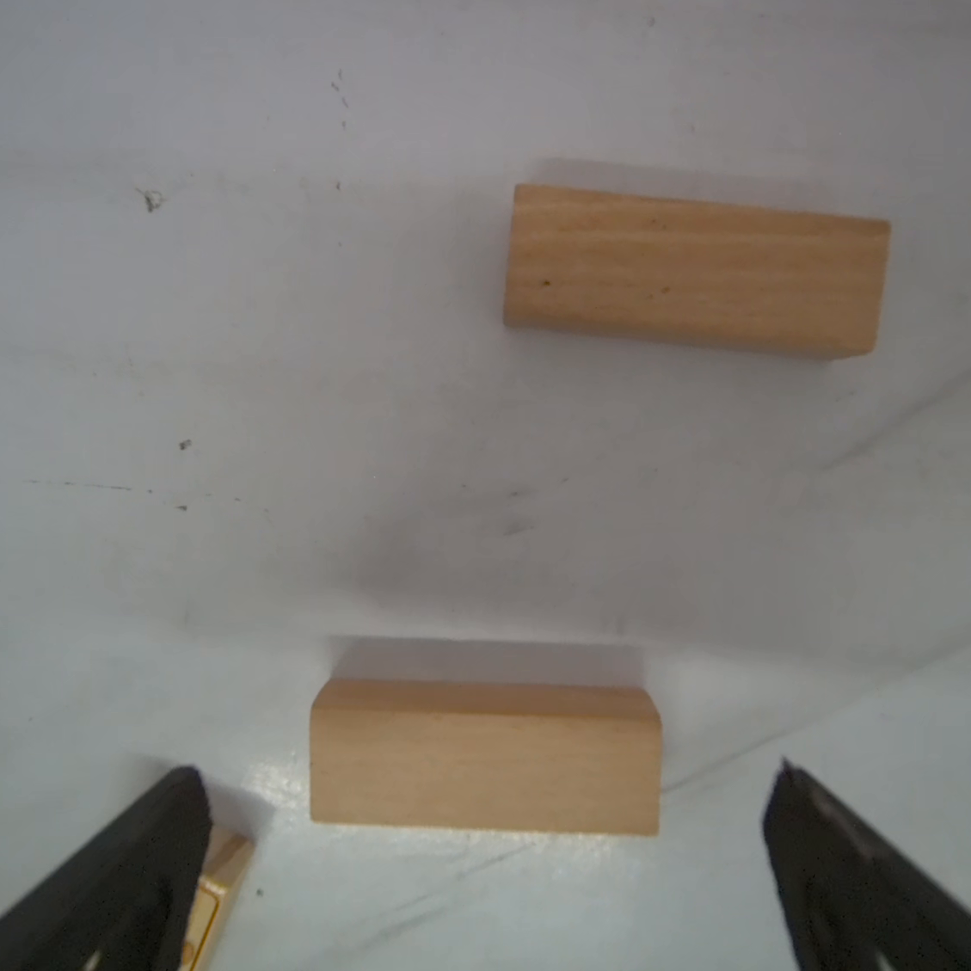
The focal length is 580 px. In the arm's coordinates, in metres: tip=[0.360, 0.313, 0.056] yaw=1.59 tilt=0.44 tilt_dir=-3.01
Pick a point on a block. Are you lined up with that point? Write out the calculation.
Block: pixel (620, 264)
Where the gripper would land: (485, 719)
Offset right in the image ≈ 0.028 m
Offset up in the image ≈ 0.087 m
Image right, in the arm's axes = (cos(yaw), sin(yaw)) = (cos(1.59), sin(1.59)) = (-0.019, 1.000)
Image up, in the arm's axes = (-sin(yaw), cos(yaw)) = (-1.000, -0.019)
Move = offset right × image right + offset up × image up = 0.028 × (-0.019, 1.000) + 0.087 × (-1.000, -0.019) = (-0.088, 0.026) m
Goal = tip + move = (0.360, 0.313) + (-0.088, 0.026) = (0.272, 0.339) m
Length of the move = √((-0.088)² + 0.026²) = 0.092 m
Lined up (within 0.02 m)? 0.092 ≥ 0.02, so no
